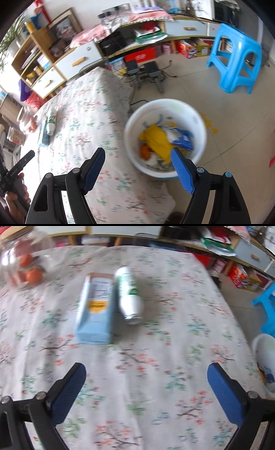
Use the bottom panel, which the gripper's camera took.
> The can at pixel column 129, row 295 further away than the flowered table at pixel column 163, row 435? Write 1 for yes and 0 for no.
1
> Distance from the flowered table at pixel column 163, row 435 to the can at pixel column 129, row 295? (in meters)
About 0.207 m.
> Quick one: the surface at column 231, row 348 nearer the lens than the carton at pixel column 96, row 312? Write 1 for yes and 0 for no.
0
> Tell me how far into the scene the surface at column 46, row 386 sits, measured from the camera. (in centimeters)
About 16.2 cm.
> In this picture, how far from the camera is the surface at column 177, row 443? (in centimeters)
About 15.4 cm.
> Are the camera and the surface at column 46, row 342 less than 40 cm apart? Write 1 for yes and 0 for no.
1
